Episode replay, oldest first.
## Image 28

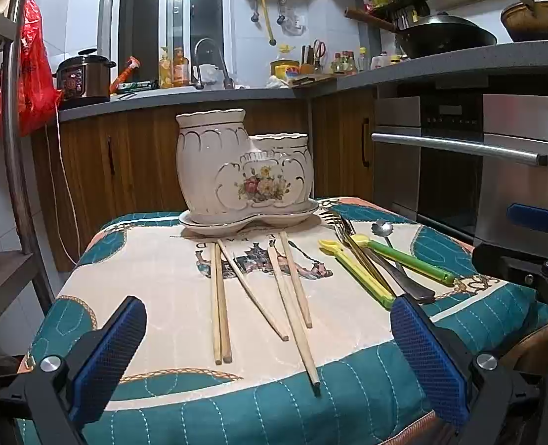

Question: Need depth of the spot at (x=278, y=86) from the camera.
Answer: About 119.5 cm.

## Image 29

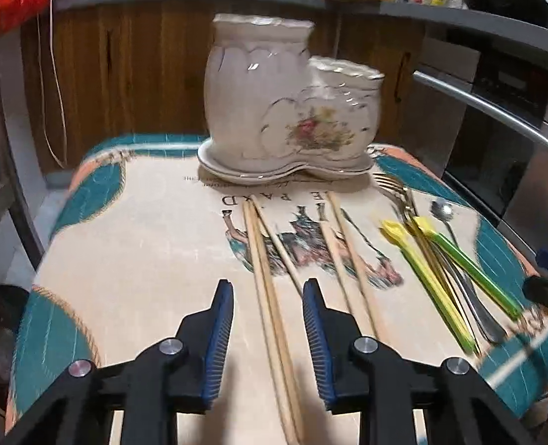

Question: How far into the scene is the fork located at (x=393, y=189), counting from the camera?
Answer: About 31.6 cm.

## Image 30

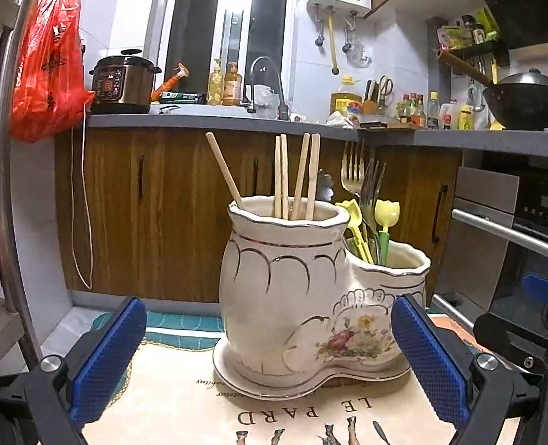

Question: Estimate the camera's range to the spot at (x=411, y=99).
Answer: About 124.8 cm.

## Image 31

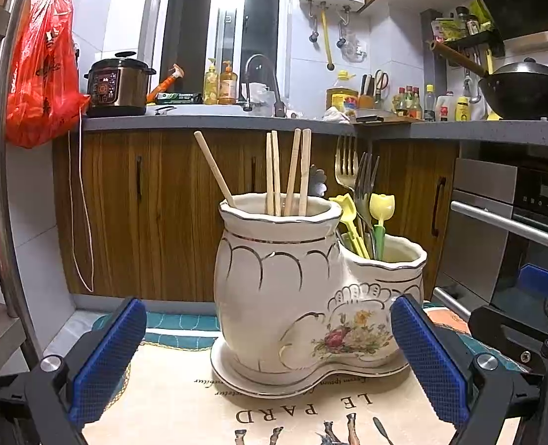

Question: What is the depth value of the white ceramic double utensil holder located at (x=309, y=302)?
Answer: About 18.5 cm.

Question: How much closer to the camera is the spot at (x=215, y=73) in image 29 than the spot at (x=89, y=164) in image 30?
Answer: 72.6 cm.

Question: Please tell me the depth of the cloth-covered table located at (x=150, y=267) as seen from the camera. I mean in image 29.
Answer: About 18.6 cm.

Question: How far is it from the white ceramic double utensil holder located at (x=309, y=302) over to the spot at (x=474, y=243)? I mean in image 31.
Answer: About 57.4 cm.

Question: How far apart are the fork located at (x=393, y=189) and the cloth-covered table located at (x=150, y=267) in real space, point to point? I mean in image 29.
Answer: About 25.8 cm.

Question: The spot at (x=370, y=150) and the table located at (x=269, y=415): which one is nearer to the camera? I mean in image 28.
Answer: The table located at (x=269, y=415).

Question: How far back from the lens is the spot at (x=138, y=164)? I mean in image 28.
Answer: About 111.6 cm.

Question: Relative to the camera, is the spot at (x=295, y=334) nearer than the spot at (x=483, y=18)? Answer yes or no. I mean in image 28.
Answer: Yes.

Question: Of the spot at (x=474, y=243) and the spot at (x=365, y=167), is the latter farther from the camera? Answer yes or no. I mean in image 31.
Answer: No.

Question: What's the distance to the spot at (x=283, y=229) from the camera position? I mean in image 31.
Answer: About 17.5 cm.

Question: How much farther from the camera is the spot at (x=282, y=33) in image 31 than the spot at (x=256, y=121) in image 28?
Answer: 36.6 cm.

